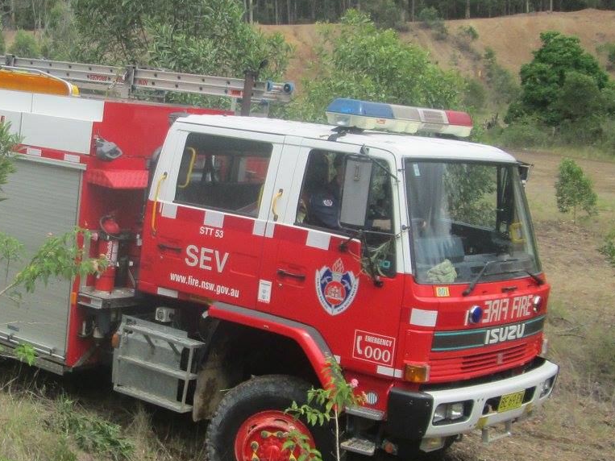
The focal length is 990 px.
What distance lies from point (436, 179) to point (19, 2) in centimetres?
3553

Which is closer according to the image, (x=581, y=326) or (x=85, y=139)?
(x=85, y=139)

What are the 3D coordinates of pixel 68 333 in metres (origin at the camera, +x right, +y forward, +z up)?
(-1.79, 7.28, -0.77)

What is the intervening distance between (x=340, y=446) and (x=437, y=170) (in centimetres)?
176

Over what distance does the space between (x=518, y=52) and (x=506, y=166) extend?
51333 millimetres

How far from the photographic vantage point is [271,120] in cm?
685

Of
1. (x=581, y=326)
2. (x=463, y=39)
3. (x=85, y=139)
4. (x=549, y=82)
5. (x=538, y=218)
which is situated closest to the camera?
(x=85, y=139)

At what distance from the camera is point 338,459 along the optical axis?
17.1 feet

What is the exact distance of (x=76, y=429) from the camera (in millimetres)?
6733

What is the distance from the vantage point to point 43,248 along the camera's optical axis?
561 centimetres

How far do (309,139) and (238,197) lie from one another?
66cm

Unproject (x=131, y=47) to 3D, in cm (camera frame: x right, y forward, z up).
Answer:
(-241, 1344, 251)

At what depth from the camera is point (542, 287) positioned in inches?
264

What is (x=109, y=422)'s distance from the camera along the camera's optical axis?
7.24 meters

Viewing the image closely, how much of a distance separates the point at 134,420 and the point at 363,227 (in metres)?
2.78

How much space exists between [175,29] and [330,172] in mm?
7448

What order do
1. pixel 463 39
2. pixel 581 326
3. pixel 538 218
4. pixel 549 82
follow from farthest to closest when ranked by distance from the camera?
1. pixel 463 39
2. pixel 549 82
3. pixel 538 218
4. pixel 581 326

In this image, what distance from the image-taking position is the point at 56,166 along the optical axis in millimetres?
7309

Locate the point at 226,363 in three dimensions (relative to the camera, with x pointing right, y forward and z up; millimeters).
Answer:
(-563, 6811, -918)

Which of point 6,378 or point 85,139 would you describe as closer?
point 85,139

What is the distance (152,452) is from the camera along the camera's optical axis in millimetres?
6935

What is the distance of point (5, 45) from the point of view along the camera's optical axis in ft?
101

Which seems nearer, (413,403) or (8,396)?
(413,403)
